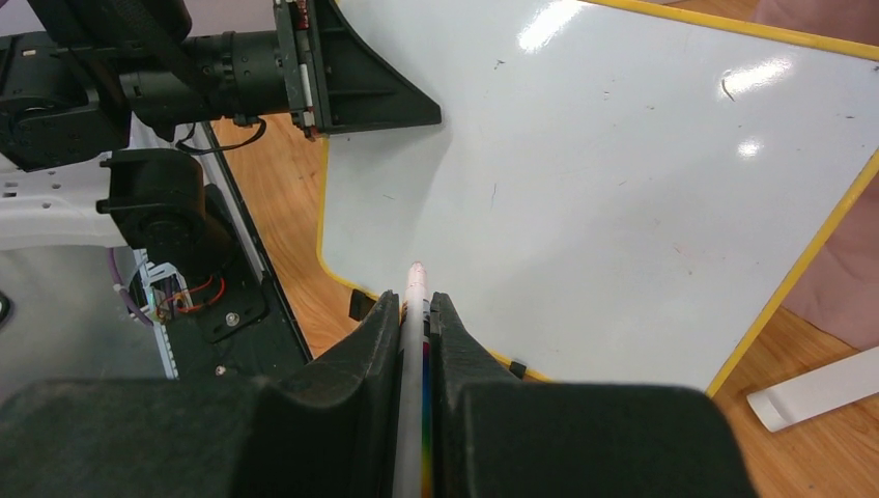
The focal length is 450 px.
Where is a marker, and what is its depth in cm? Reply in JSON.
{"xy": [410, 476], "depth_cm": 8.6}
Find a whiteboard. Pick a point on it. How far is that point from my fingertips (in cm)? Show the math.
Where the fingertips would meet: pixel (417, 305), depth ≈ 14.9 cm
Whiteboard: pixel (624, 184), depth ≈ 28.1 cm
Forward = object depth − fingertip depth = 28.1 − 14.9 = 13.2 cm
Right of the fingertips ≈ 12.5 cm
Down from the fingertips ≈ -5.9 cm
Total distance = √(forward² + right² + down²) = √(13.2² + 12.5² + (-5.9)²) = 19.1 cm
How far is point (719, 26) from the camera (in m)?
0.23
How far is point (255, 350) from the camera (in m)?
0.44
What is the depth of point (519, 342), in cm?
36.3
